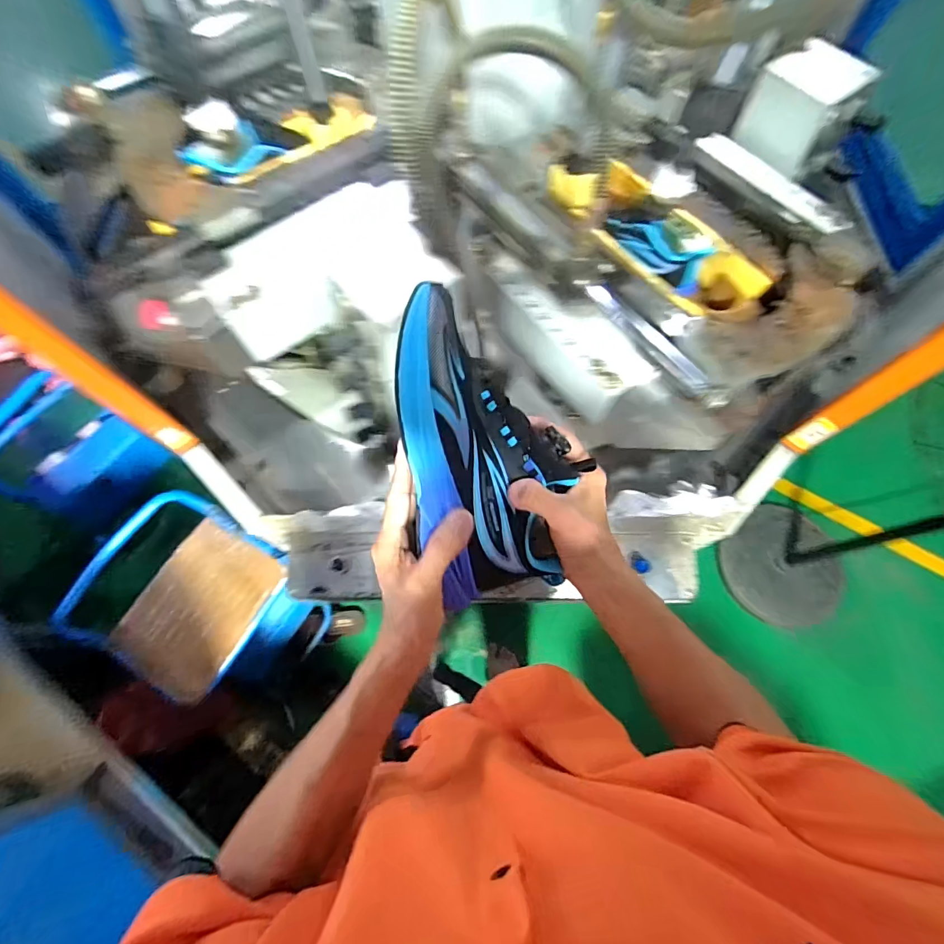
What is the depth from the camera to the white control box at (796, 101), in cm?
76.2
